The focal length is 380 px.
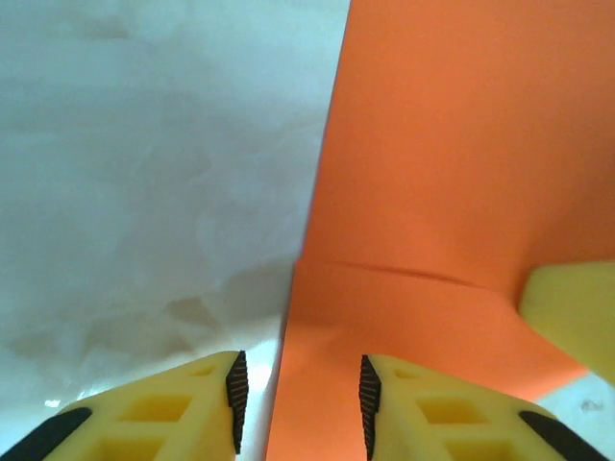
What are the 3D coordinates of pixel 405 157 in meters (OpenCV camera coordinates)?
(0.032, -0.023, 0.114)

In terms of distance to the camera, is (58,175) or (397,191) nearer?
(58,175)

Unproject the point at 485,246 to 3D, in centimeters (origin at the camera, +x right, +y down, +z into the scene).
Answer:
(6.3, 0.4, 12.9)

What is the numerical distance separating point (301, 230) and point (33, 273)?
2.63 inches

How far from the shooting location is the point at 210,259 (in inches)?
3.96

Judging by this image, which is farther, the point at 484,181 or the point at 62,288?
the point at 484,181

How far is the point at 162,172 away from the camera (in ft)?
0.305

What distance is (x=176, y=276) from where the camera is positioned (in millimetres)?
98

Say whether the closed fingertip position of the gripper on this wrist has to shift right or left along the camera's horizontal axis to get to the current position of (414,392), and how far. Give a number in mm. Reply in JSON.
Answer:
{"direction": "right", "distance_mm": 21}

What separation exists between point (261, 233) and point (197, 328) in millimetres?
31

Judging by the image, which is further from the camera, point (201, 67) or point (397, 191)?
point (397, 191)

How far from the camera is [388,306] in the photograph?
0.397ft

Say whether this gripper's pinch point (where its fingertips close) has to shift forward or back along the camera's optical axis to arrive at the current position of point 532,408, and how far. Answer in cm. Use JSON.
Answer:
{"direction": "back", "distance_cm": 2.9}

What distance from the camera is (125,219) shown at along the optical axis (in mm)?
92

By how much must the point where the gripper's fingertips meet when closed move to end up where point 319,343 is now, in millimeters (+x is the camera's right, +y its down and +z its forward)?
(5, -1, 22)

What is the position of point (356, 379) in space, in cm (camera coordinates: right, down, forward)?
(1.8, 4.7, 12.2)

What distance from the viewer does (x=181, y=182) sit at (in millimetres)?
95

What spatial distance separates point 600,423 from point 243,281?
0.586 ft

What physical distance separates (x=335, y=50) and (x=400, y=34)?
0.068 feet

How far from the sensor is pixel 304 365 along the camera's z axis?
0.377ft

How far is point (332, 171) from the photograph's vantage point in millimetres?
107

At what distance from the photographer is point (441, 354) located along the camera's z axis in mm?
132

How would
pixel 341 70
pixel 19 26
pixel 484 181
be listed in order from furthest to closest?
pixel 484 181
pixel 341 70
pixel 19 26

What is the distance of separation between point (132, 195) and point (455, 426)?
0.083 m

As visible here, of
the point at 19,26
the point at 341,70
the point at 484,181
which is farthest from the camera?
the point at 484,181

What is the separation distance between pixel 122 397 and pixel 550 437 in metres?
0.071

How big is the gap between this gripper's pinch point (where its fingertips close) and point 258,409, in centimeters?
3.0
